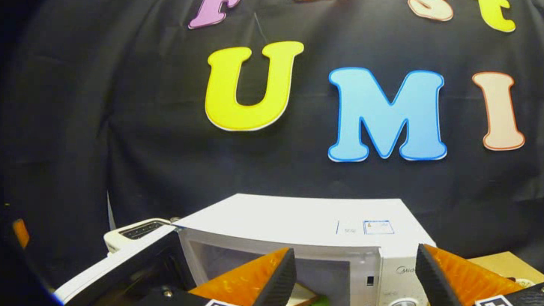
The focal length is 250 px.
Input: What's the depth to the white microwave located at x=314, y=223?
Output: 0.378 metres
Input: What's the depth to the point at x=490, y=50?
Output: 0.489 metres
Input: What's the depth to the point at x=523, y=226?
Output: 0.405 metres
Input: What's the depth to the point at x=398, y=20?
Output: 0.597 metres
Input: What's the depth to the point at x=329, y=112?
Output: 0.640 metres
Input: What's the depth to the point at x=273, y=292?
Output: 0.103 metres
